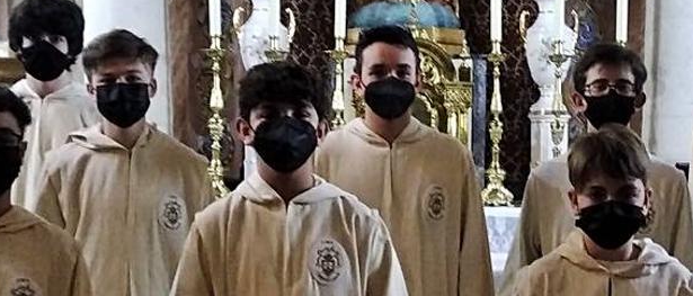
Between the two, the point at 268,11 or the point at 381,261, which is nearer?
the point at 381,261

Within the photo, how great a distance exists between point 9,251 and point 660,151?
4463mm

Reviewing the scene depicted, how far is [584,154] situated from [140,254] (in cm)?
162

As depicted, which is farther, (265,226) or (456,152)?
(456,152)

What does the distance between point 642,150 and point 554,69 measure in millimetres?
3345

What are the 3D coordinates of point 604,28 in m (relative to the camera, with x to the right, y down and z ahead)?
(1.49, -0.69, 7.36)

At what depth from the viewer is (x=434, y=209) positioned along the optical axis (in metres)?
3.87

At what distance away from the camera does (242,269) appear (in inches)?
125

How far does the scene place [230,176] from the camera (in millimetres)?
7316

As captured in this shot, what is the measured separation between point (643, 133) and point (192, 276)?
13.9 ft

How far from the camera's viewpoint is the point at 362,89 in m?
3.79

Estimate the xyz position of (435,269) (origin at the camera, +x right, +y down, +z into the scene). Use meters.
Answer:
(0.27, 0.37, 3.88)

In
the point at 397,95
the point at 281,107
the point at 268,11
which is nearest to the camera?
the point at 281,107

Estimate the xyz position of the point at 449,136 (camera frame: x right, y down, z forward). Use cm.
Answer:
(32, -3, 399)

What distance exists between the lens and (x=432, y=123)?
6.92m

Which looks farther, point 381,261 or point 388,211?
point 388,211

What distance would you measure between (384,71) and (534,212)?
2.31ft

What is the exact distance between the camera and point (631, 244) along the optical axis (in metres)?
2.97

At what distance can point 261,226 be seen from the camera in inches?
125

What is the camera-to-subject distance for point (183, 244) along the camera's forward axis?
4049 millimetres

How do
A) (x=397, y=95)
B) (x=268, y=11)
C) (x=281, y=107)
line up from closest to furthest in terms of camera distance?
1. (x=281, y=107)
2. (x=397, y=95)
3. (x=268, y=11)

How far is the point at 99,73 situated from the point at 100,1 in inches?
111

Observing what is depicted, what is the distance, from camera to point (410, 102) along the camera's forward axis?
12.4 ft
